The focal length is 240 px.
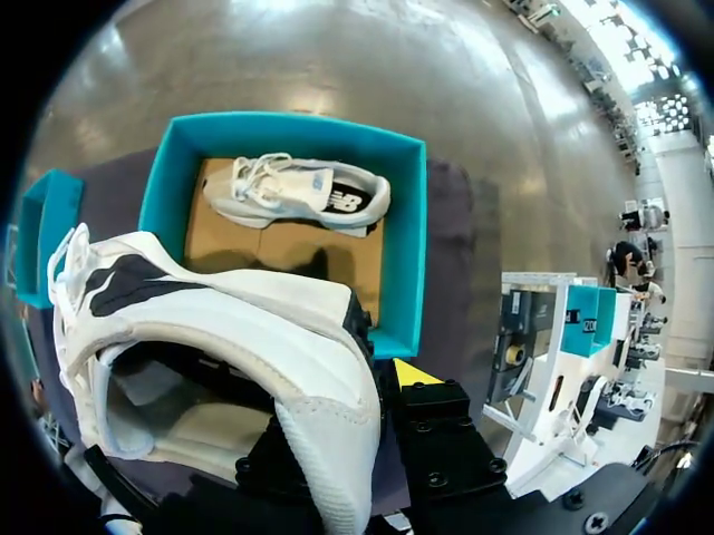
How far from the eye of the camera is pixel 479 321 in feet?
1.635

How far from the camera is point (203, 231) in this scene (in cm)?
31.5

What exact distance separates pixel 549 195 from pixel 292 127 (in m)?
2.590

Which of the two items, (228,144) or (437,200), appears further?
(437,200)

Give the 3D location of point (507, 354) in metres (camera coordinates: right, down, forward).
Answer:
(0.731, 0.442, 1.075)

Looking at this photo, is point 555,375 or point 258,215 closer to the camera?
point 258,215

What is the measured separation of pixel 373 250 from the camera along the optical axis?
410mm

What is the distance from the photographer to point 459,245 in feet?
1.543

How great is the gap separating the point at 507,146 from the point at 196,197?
2209mm

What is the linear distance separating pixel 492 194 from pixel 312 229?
0.439 m

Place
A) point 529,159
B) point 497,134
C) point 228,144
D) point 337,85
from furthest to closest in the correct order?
point 529,159 > point 497,134 > point 337,85 > point 228,144

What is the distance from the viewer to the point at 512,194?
1613 millimetres

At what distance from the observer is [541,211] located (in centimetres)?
177.1

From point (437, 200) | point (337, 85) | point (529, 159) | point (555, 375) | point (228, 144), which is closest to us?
point (228, 144)

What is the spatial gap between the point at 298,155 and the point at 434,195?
0.275 m

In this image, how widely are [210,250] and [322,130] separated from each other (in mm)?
258

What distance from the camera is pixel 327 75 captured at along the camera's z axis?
3.199ft

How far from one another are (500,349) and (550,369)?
0.354m

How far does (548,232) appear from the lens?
181.1 cm

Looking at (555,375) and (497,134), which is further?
(497,134)

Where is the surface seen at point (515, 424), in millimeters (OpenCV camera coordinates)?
(712, 748, 828)

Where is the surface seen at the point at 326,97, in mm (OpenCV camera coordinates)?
(-252, -961, 996)

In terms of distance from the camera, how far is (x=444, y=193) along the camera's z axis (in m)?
0.458
